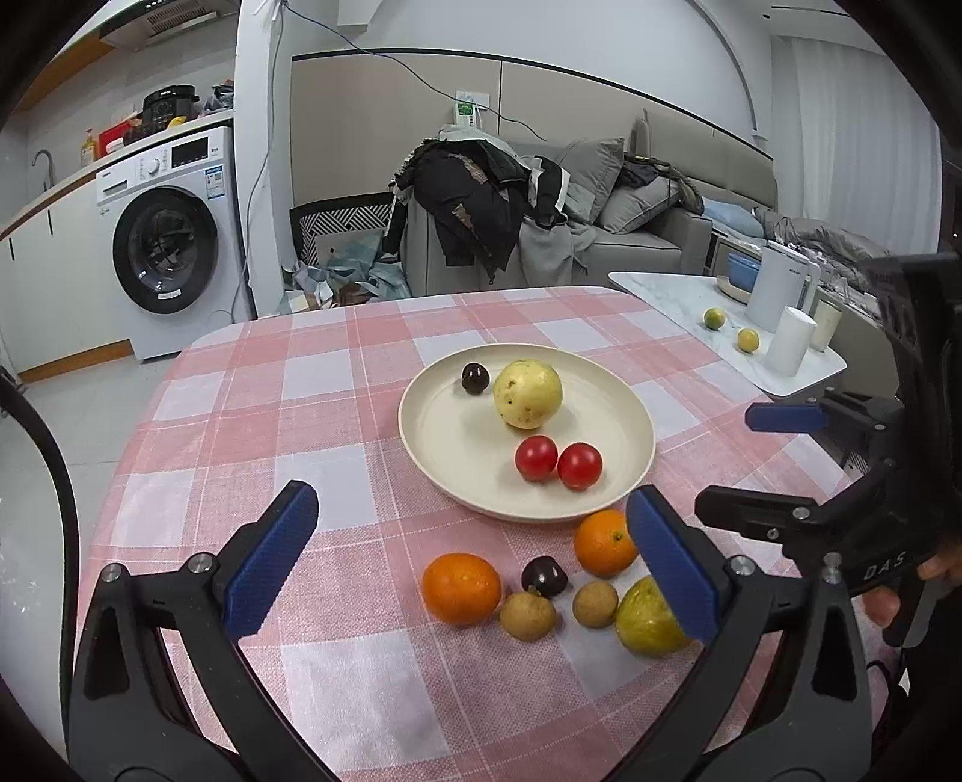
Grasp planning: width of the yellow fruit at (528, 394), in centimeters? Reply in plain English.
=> To grasp the yellow fruit at (528, 394), the gripper must open about 5 centimeters.
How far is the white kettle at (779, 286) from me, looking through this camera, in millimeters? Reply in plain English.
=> From the lens, the white kettle at (779, 286) is about 670 millimeters away.
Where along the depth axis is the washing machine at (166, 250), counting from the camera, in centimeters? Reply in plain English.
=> Seen from the camera, the washing machine at (166, 250) lies at a depth of 102 centimeters.
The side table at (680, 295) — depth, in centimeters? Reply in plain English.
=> Looking through the camera, the side table at (680, 295) is about 85 centimeters away.
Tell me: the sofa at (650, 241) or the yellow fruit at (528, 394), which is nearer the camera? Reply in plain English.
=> In the comparison between the sofa at (650, 241) and the yellow fruit at (528, 394), the closer to the camera is the yellow fruit.
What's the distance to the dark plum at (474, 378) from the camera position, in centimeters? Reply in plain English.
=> The depth of the dark plum at (474, 378) is 32 centimeters.
